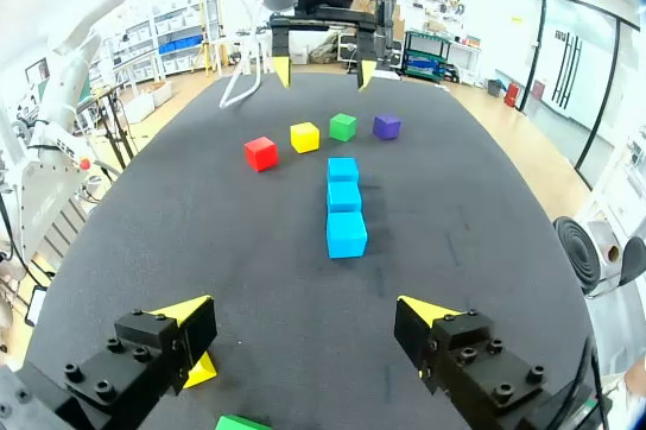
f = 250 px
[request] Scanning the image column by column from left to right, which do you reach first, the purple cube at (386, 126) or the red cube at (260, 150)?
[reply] the red cube
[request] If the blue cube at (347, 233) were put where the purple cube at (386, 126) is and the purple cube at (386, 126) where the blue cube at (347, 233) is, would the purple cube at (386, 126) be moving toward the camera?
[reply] yes
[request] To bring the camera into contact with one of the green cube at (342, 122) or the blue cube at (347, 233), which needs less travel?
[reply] the blue cube
